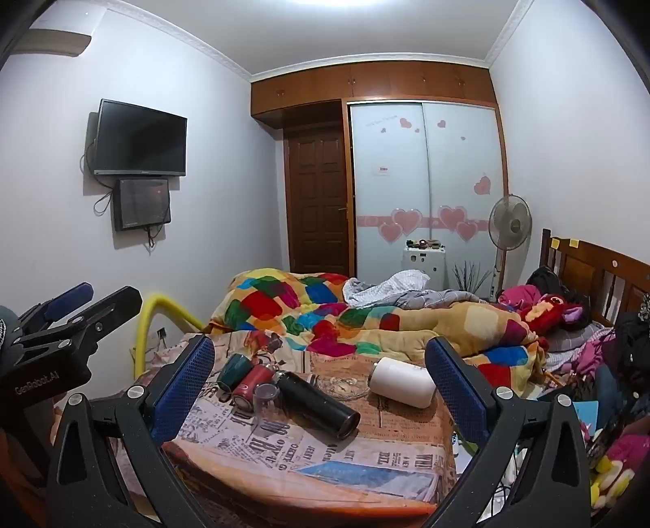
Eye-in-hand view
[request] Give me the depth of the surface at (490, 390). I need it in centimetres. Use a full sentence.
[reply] The range from the camera to the surface at (490, 390) is 7.0 cm.
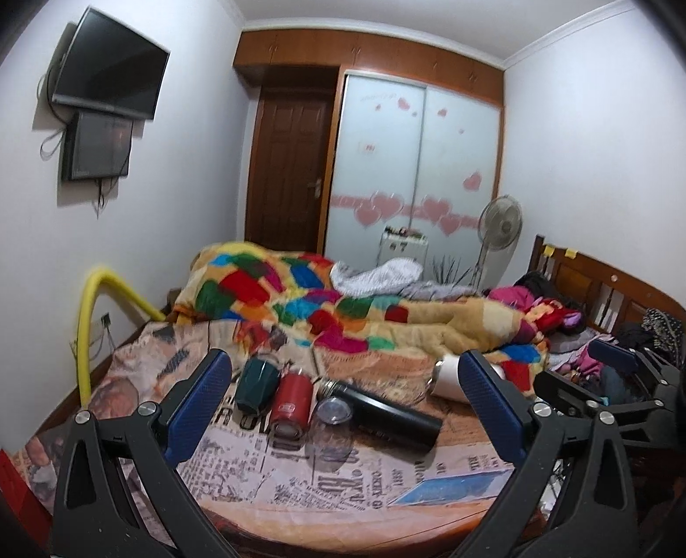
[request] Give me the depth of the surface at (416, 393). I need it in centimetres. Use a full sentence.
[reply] The range from the camera to the surface at (416, 393) is 48.7 cm.
